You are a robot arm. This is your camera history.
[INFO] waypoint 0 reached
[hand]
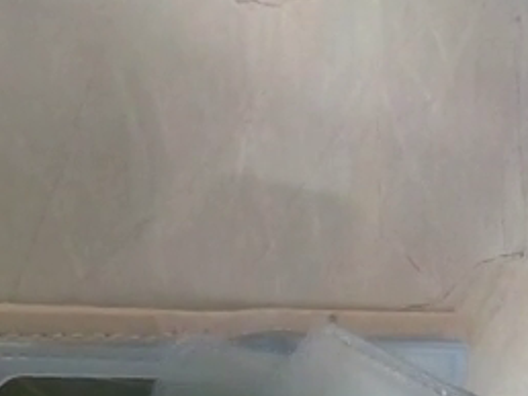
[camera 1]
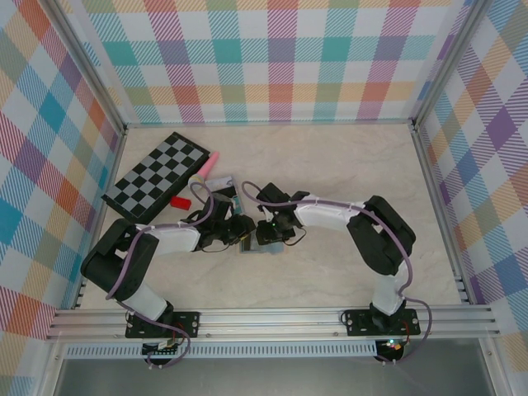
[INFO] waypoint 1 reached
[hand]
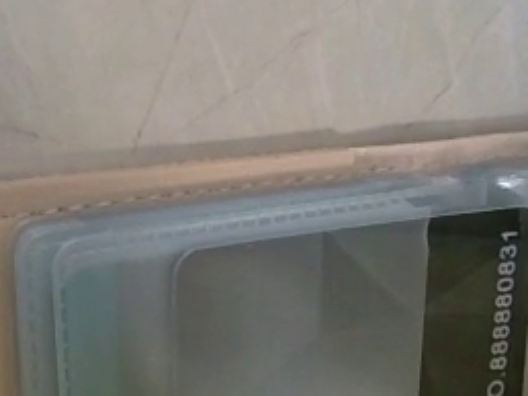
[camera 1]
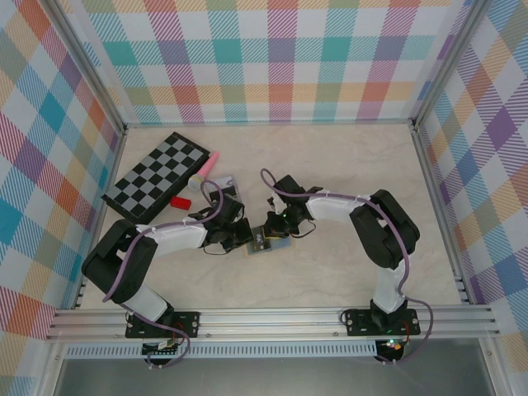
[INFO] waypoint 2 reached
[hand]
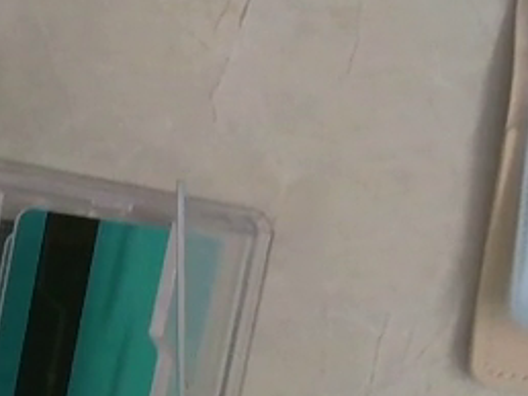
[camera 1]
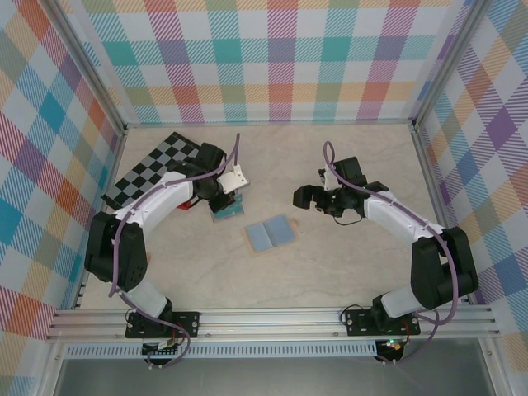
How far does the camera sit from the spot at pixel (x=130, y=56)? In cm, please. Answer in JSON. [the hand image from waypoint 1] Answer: {"answer_cm": 8.4}
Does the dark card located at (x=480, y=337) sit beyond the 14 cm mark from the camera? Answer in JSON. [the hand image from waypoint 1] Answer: {"answer": false}
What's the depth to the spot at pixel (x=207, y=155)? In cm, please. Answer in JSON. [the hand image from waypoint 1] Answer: {"answer_cm": 9.2}
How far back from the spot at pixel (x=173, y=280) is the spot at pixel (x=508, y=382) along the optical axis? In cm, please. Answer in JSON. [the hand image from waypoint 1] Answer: {"answer_cm": 2.9}
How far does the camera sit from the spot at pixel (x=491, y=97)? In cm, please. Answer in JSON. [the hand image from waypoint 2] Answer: {"answer_cm": 19.1}
